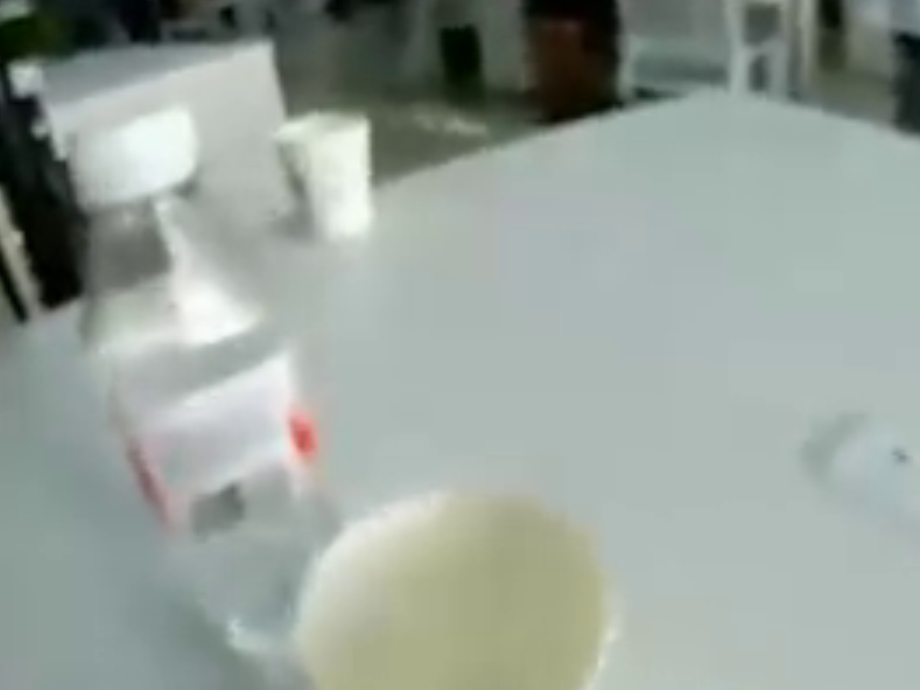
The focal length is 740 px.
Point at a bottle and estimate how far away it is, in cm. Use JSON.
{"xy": [190, 355], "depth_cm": 17.6}
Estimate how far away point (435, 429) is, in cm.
33.2
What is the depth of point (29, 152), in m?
0.548
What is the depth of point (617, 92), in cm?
239.6
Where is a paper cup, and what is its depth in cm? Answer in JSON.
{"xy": [453, 628], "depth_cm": 15.3}
